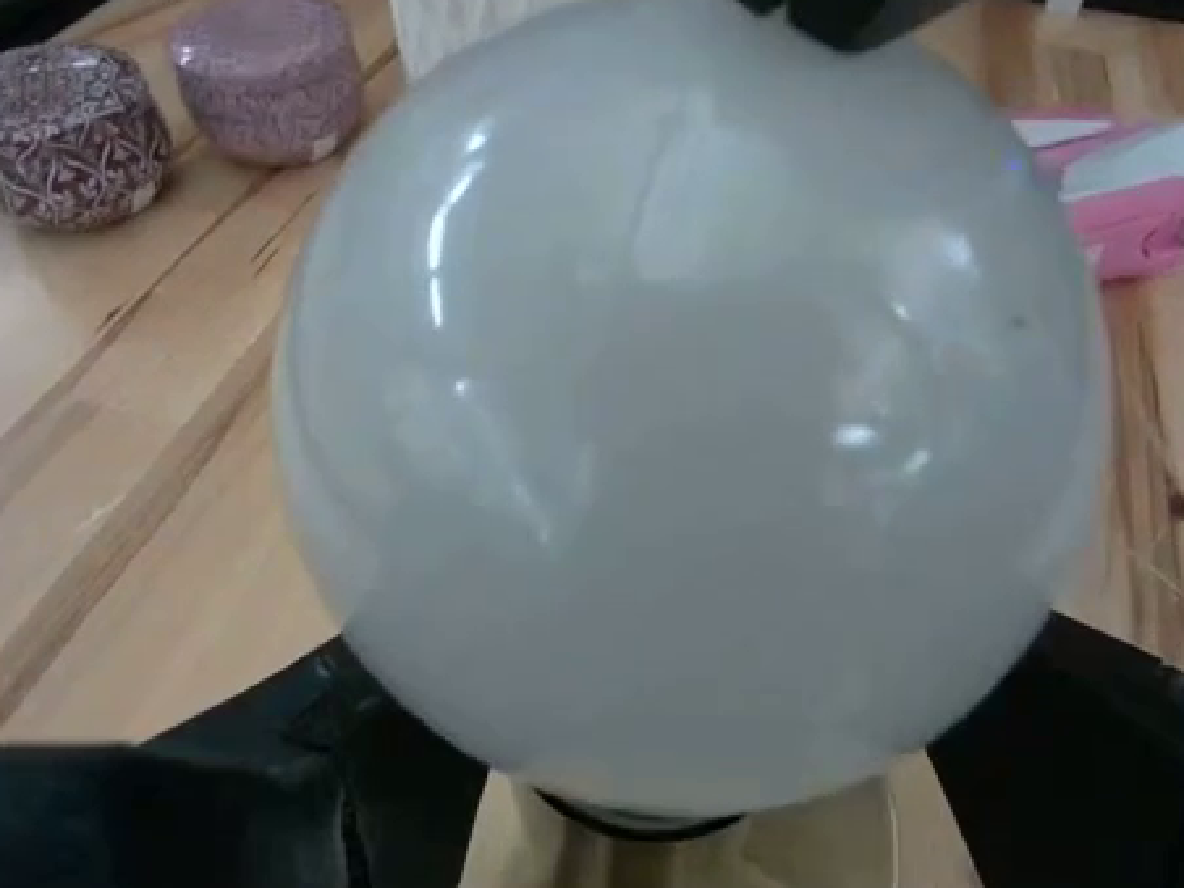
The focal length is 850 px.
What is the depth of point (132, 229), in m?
0.28
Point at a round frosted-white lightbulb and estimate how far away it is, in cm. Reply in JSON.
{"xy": [690, 409], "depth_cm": 5.5}
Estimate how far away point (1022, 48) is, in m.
0.36
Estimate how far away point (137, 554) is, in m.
0.20
